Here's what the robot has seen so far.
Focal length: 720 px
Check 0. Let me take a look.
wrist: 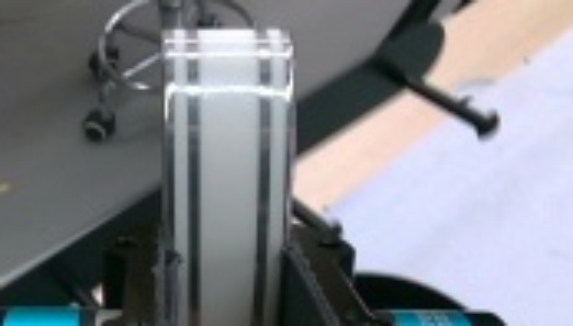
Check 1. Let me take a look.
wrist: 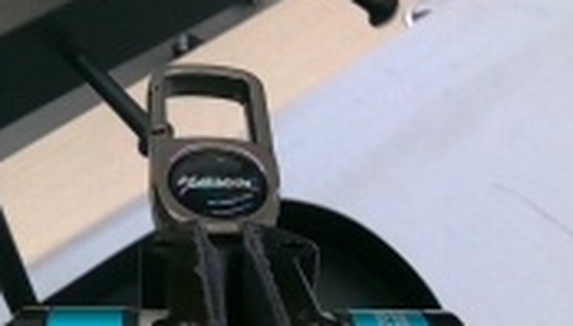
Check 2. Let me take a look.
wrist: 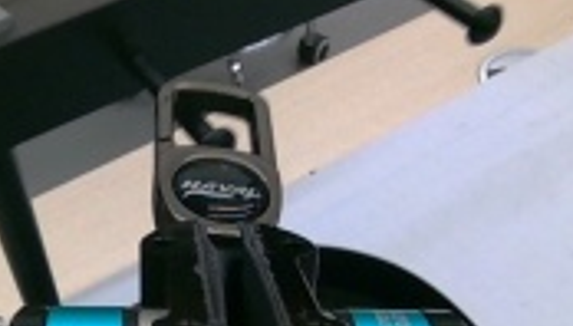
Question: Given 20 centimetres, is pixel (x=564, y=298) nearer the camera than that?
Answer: no

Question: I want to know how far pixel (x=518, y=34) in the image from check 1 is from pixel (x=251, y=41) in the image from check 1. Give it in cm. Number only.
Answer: 15.7

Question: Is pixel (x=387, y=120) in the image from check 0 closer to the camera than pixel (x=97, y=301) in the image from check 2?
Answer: no

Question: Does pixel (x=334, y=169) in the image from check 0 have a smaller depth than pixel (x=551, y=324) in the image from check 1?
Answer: no

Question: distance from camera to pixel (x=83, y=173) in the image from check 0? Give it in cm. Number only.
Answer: 138.3

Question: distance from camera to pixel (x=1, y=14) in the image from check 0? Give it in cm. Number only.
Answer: 176.7

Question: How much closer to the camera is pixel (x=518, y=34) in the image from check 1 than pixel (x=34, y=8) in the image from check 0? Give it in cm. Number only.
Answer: 131.8

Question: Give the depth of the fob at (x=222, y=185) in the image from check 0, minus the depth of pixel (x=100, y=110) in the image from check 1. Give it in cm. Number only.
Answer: -34.2

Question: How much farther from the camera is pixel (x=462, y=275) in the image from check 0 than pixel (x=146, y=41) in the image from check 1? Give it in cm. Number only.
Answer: 23.7

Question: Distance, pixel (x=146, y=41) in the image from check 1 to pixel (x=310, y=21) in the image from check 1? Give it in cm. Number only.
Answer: 31.2

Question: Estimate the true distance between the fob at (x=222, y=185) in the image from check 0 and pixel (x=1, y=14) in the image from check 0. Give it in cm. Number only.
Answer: 186.1

